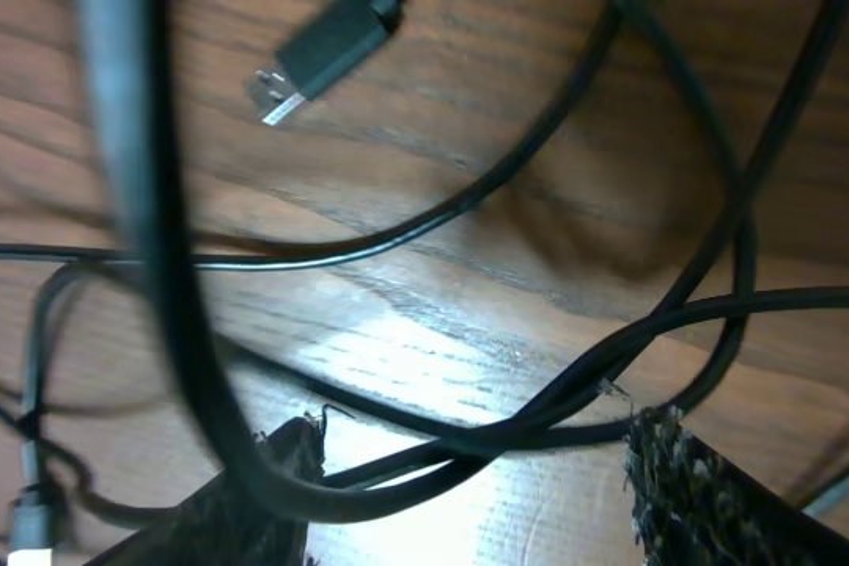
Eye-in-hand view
Find the gripper displacement, left-right and up-down in the camera view, that aligns it with the plug at [352, 25]. Measure in cm. 2.6cm to the left and 7.6cm up
Report the distance the plug at [352, 25] lies ahead of the fingertips along the gripper's heading. Measure in cm. approximately 6.4cm
